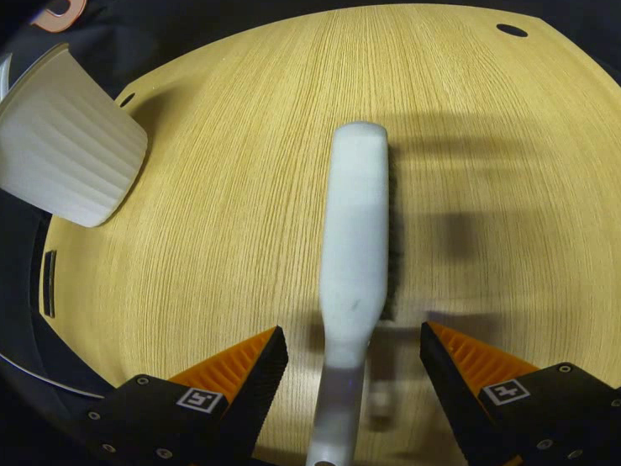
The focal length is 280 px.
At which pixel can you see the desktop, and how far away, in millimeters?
(518, 203), 148 millimeters

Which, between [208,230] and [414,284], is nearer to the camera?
[414,284]

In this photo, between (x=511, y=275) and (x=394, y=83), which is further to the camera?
(x=394, y=83)

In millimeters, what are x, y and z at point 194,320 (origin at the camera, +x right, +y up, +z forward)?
(-97, -82, 198)

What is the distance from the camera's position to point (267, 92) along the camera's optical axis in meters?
0.278

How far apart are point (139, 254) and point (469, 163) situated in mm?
324

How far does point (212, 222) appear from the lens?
0.226 meters

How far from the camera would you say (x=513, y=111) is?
172 millimetres

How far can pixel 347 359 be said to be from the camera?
0.394 feet

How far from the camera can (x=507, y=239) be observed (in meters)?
0.144

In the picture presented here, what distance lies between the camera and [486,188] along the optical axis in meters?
0.160

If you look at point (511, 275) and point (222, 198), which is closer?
point (511, 275)

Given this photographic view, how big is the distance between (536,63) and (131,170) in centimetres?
54.7

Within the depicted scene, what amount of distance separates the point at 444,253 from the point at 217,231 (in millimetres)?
178

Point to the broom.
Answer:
[354, 245]

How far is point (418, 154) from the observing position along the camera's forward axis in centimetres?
18.7

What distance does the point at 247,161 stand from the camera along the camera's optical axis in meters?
0.240

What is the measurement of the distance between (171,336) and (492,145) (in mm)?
327

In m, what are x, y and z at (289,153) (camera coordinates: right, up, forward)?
(-0.020, 0.079, 0.227)
